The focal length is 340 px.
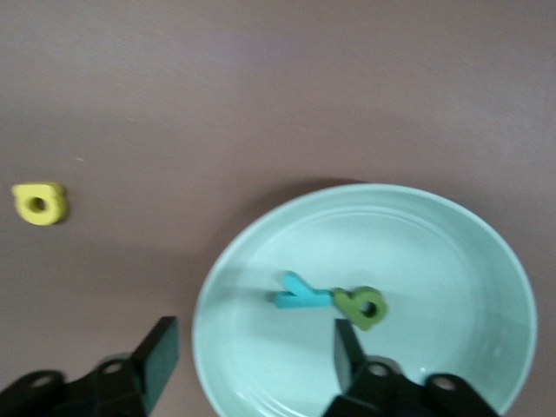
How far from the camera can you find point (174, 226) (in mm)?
208

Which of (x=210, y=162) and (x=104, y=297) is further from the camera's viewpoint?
(x=104, y=297)

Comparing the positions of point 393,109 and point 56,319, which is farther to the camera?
point 56,319

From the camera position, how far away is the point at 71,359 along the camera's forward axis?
9.21 inches

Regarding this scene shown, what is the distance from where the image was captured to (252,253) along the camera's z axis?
19.5 centimetres

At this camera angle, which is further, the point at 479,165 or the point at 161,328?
the point at 479,165

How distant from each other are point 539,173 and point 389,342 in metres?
0.138

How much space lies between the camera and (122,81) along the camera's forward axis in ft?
0.617

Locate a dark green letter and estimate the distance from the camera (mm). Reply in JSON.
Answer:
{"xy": [363, 307], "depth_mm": 213}

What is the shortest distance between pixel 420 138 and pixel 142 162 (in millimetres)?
163

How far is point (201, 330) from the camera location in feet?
0.648

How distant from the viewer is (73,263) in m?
0.216

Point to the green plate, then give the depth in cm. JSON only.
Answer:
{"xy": [452, 253], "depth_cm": 19.8}

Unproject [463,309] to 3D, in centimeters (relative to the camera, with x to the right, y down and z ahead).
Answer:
(11.6, 6.3, 21.0)

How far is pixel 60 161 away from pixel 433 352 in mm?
265

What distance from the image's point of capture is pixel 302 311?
0.216 meters

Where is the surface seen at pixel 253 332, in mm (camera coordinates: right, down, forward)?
(-18, 80, 219)

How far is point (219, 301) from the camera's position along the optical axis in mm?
199

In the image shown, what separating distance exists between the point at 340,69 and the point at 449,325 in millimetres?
172
